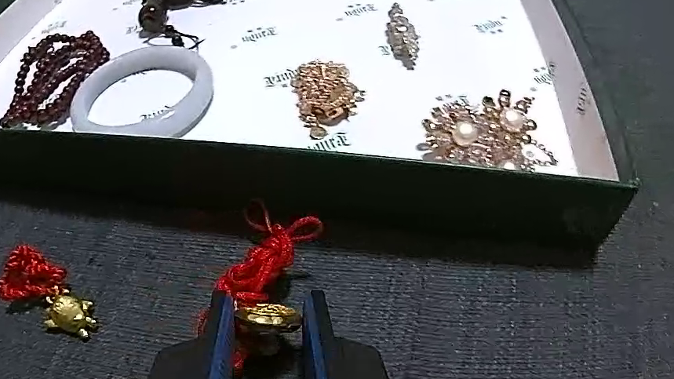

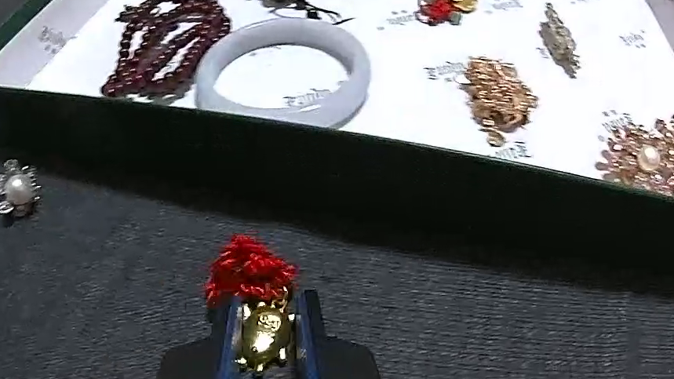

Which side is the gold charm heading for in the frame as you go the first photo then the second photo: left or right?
Right
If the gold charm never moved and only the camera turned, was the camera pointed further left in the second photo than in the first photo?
Yes
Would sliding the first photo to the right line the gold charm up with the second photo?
Yes
